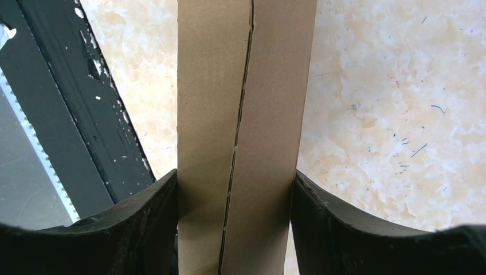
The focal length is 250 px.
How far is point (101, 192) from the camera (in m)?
0.32
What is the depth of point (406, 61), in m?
0.28
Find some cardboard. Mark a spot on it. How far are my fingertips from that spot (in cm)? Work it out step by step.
Where the fingertips would meet: pixel (236, 173), depth ≈ 14.9 cm
Cardboard: pixel (245, 38), depth ≈ 9.9 cm
Forward = object depth − fingertip depth = 9.9 − 14.9 = -5.0 cm
Right of the fingertips ≈ 0.5 cm
Down from the fingertips ≈ -6.1 cm
Distance = √(forward² + right² + down²) = √((-5.0)² + 0.5² + (-6.1)²) = 7.9 cm
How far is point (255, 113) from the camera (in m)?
0.11
